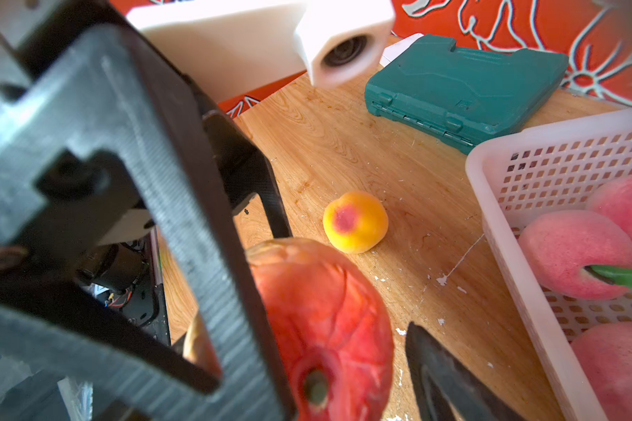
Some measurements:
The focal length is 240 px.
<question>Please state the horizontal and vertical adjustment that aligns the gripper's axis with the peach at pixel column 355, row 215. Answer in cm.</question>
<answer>In the end effector's frame, pointing the fingers straight at the peach at pixel column 355, row 215 calls for a shift of 5.7 centimetres to the right and 4.6 centimetres down.</answer>
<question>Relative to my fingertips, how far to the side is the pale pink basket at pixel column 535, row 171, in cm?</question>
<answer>Lining my fingers up with the pale pink basket at pixel column 535, row 171 takes a sideways move of 24.6 centimetres to the right.</answer>
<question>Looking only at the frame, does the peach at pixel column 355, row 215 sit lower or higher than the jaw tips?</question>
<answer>In the frame, the peach at pixel column 355, row 215 appears higher than the jaw tips.</answer>
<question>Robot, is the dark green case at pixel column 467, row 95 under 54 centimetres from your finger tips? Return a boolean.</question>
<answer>true</answer>
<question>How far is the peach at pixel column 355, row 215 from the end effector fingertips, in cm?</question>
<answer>The Euclidean distance from the gripper fingertips to the peach at pixel column 355, row 215 is 19.7 centimetres.</answer>
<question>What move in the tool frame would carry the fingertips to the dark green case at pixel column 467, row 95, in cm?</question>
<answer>The hand-frame displacement from the fingertips to the dark green case at pixel column 467, row 95 is 24.5 centimetres to the right, 6.8 centimetres up and 33.1 centimetres forward.</answer>
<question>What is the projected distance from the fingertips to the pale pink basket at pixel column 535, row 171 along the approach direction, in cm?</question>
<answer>For the fingertips to be even with the pale pink basket at pixel column 535, row 171, the arm must advance 18.2 centimetres.</answer>
